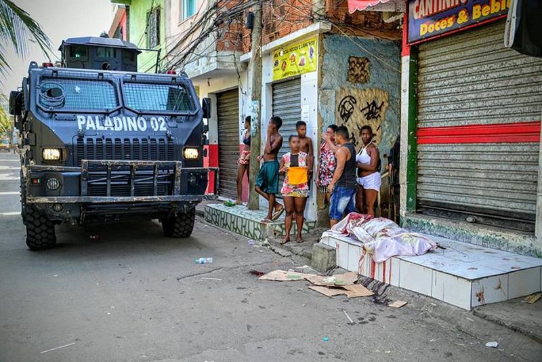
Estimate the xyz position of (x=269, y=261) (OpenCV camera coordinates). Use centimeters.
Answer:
(-1, 109, 683)

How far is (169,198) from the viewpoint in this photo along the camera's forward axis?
6.90m

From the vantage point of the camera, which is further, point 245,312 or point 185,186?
point 185,186

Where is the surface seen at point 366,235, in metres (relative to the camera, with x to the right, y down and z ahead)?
(1.10, 0.63, 5.80)

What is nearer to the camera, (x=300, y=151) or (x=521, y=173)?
(x=521, y=173)

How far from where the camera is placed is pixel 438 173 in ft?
21.2

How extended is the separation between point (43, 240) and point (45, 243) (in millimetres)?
47

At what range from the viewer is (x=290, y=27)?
8938 mm

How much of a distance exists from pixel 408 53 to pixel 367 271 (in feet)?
9.91

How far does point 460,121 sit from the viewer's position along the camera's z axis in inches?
241

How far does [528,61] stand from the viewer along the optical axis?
524 cm

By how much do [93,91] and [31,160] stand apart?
1.30 meters

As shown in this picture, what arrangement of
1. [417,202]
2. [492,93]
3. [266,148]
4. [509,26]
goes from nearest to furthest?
1. [509,26]
2. [492,93]
3. [417,202]
4. [266,148]

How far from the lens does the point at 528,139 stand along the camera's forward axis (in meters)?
5.27

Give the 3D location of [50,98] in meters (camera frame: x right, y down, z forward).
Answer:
(-3.01, -1.13, 6.91)

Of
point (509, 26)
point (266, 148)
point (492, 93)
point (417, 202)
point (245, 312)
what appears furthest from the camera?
point (266, 148)

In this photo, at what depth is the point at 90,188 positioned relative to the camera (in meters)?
6.55

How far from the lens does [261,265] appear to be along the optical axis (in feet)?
21.6

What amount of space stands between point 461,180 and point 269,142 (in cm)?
321

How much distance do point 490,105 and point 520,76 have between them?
0.47 m

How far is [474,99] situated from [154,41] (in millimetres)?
13517

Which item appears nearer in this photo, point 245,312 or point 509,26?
point 509,26

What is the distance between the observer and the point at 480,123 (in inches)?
230
